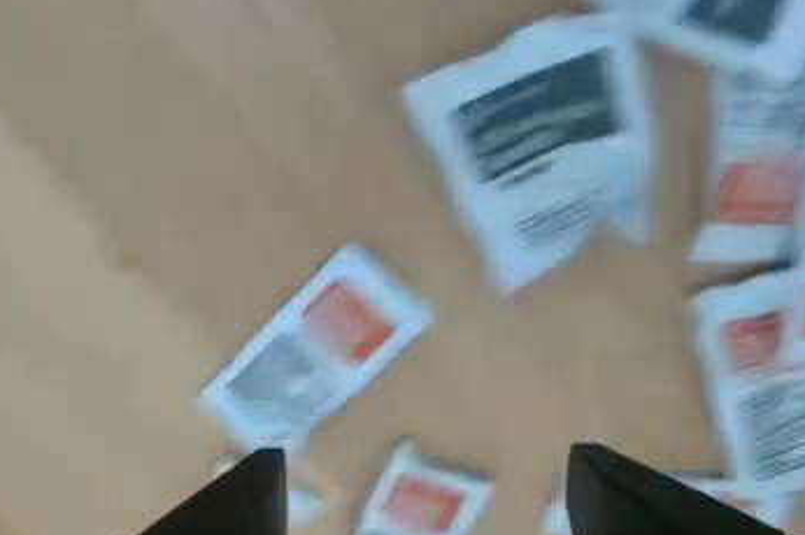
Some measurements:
| axial distance tip to the small packet located at column 412, row 531 | 91 millimetres |
